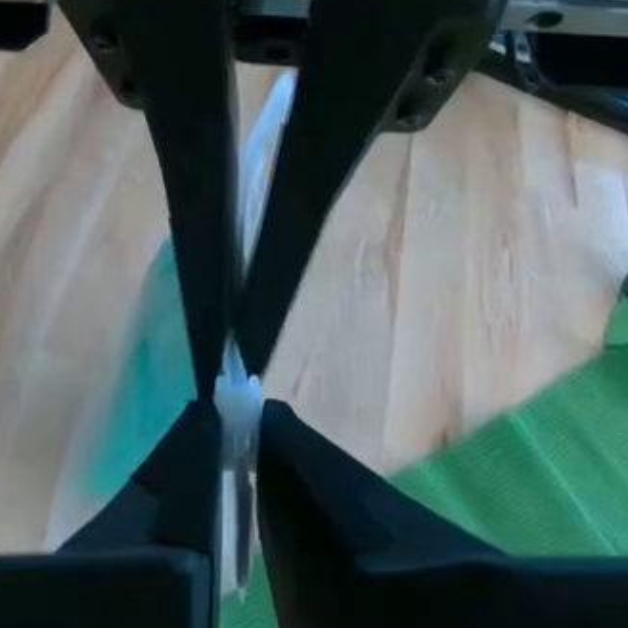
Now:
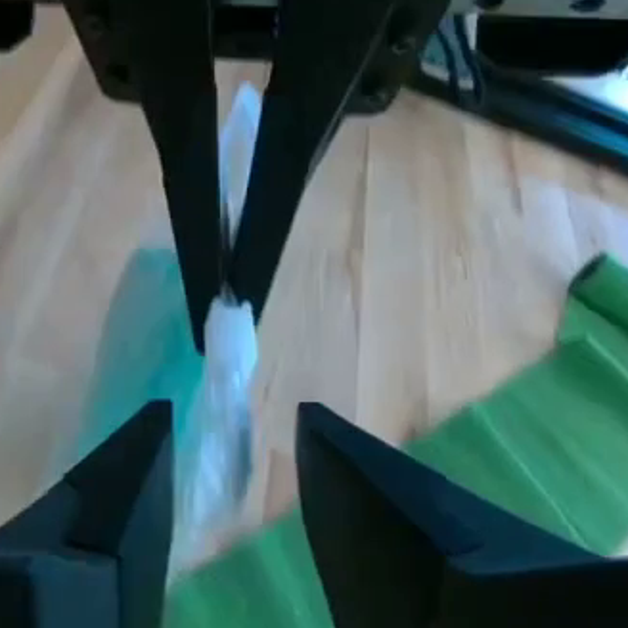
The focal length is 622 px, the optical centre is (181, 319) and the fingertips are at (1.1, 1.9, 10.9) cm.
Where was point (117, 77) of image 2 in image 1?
[129, 91]
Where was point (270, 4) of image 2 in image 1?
[301, 16]
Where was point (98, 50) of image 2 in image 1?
[107, 65]
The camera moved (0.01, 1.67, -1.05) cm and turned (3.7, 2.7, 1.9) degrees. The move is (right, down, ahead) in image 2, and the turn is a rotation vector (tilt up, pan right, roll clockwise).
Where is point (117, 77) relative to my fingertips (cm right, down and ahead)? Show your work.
In image 1: (129, 91)
Lens distortion: small
Corrected for the turn = (129, 91) rotated by (-3.7, -2.7, -1.9) degrees = (94, 137)
Parallax in y = 137 − 77 = 60 px
Pixels from centre = 137 − 319 = -182 px
Depth = (focal length × move down − pixels from centre × move ahead) ÷ parallax = (622 × 1.67 − (-182) × (-1.05)) ÷ 60 = (1038.74 − 191.1) ÷ 60 = 847.64 ÷ 60 = 14.1 cm
Right of the camera = (x − centre x) × depth ÷ focal length = (117 − 181) × 14.1 ÷ 622 = -1.5 cm
Down from the camera = (y − centre y) × depth ÷ focal length = (77 − 319) × 14.1 ÷ 622 = -5.5 cm
Offset = (right, down, depth) − fingertips = (-1.5, -5.5, 14.1) − (1.1, 1.9, 10.9) = (-2.6, -7.4, 3.2) cm
Between the fingers? no
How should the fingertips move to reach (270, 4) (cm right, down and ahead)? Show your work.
In image 1: (301, 16)
Lens distortion: small
Corrected for the turn = (301, 16) rotated by (-3.7, -2.7, -1.9) degrees = (259, 63)
Parallax in y = 63 − 4 = 59 px
Pixels from centre = 63 − 319 = -256 px
Depth = (focal length × move down − pixels from centre × move ahead) ÷ parallax = (622 × 1.67 − (-256) × (-1.05)) ÷ 59 = (1038.74 − 268.8) ÷ 59 = 769.94 ÷ 59 = 13.0 cm
Right of the camera = (x − centre x) × depth ÷ focal length = (270 − 181) × 13.0 ÷ 622 = 1.9 cm
Down from the camera = (y − centre y) × depth ÷ focal length = (4 − 319) × 13.0 ÷ 622 = -6.6 cm
Offset = (right, down, depth) − fingertips = (1.9, -6.6, 13.0) − (1.1, 1.9, 10.9) = (0.8, -8.5, 2.1) cm
Between the fingers? no
